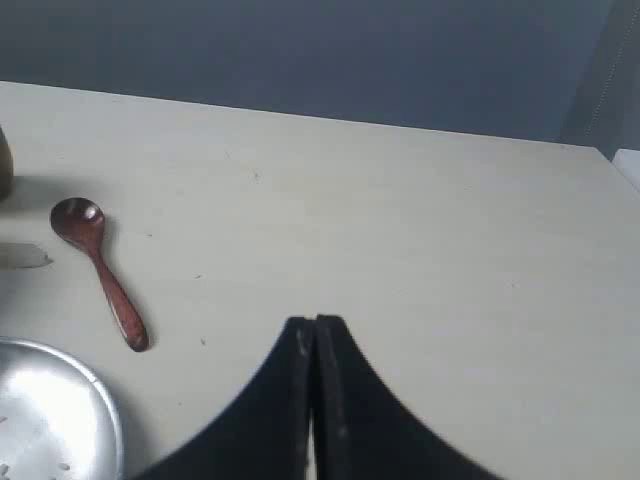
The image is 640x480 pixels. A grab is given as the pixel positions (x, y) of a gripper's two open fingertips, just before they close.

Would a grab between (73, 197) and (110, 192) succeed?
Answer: No

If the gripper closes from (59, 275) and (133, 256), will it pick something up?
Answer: Yes

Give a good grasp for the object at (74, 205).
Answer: [[79, 277], [121, 262]]

